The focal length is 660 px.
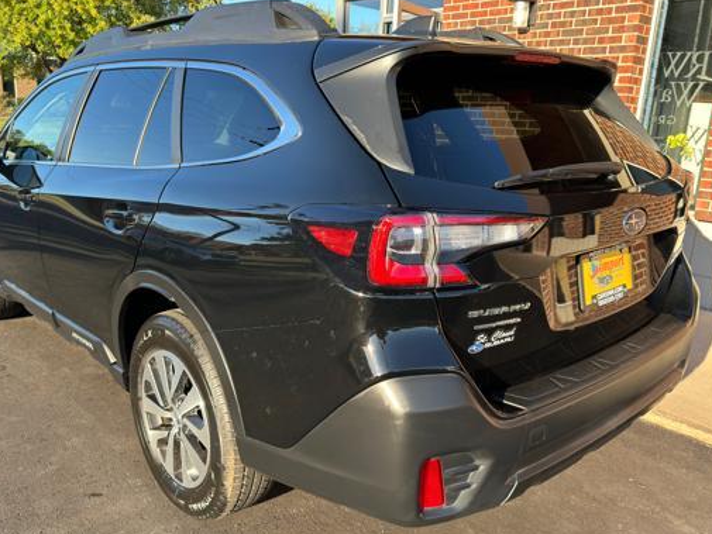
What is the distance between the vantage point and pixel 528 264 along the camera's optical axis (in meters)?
2.03

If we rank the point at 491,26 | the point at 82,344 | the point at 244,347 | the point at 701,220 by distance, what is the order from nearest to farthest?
the point at 244,347
the point at 82,344
the point at 701,220
the point at 491,26

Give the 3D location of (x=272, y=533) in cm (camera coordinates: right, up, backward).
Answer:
(-34, -108, -263)

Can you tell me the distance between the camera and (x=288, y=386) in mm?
2068

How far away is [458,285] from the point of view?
6.27 ft

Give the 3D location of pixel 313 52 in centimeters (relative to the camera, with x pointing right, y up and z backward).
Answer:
(-15, 73, -229)

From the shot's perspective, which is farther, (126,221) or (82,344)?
(82,344)

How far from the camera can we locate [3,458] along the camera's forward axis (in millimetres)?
3135

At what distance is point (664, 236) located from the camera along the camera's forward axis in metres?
2.73

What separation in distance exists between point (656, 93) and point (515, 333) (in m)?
5.33

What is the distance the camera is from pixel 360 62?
2.09 meters

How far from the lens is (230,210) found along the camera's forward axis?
2.27 metres

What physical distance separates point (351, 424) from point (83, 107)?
2491 millimetres

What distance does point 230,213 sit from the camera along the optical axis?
2.27m

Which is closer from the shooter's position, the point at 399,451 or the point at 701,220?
the point at 399,451

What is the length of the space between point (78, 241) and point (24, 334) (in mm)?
2055

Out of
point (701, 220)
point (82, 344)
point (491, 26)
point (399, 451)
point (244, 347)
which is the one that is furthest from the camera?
point (491, 26)

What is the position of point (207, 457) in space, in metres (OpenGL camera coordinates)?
(-0.56, -0.72, -2.48)

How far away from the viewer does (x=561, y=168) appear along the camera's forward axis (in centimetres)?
213

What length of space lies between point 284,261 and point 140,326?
1.25m

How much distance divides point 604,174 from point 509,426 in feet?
3.13

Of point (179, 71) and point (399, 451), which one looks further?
point (179, 71)

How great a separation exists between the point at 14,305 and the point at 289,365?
12.6ft
